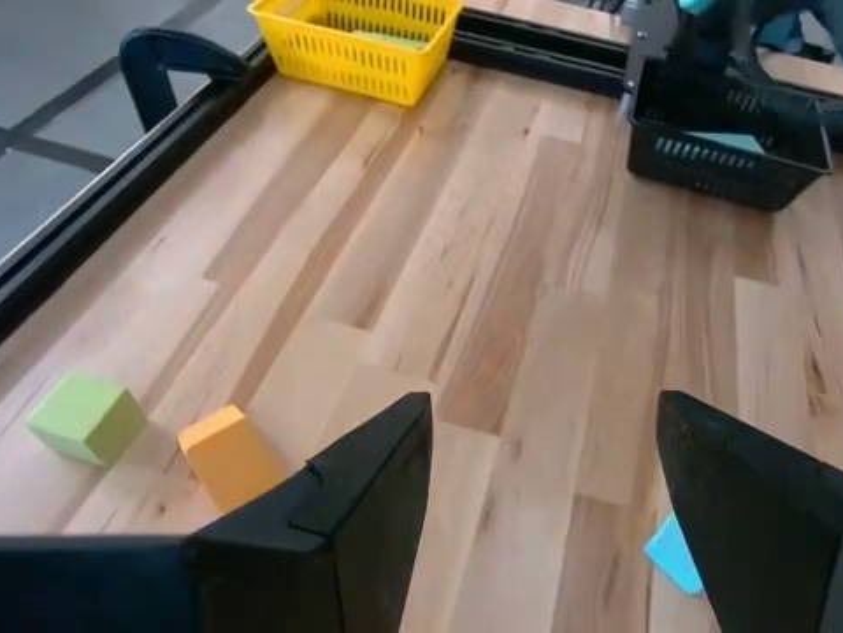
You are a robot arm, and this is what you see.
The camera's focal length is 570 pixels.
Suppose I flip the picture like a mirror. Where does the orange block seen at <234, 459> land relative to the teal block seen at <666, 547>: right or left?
Right

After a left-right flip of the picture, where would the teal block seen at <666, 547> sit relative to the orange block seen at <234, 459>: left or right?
Left

